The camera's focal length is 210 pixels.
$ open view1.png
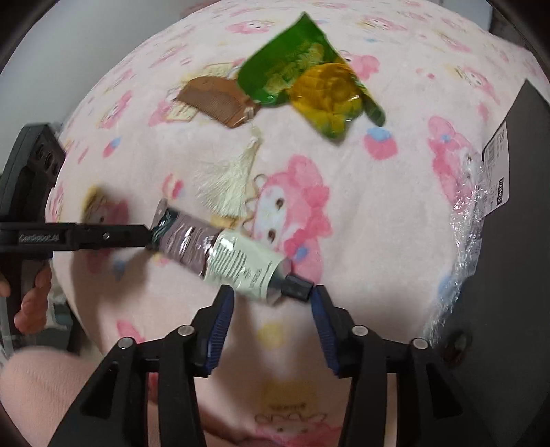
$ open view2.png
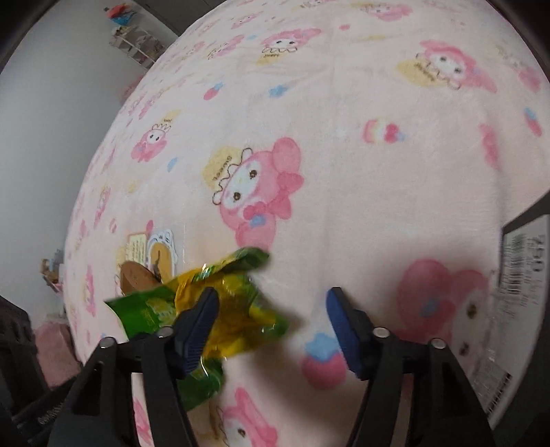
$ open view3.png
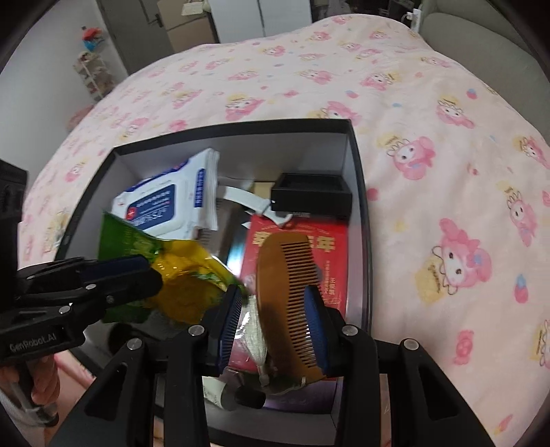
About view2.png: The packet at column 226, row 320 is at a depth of 0.11 m.
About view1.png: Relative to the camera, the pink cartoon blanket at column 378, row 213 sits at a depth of 0.12 m.
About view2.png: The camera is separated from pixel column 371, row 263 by 0.10 m.
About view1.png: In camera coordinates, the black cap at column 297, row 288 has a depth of 0.11 m.
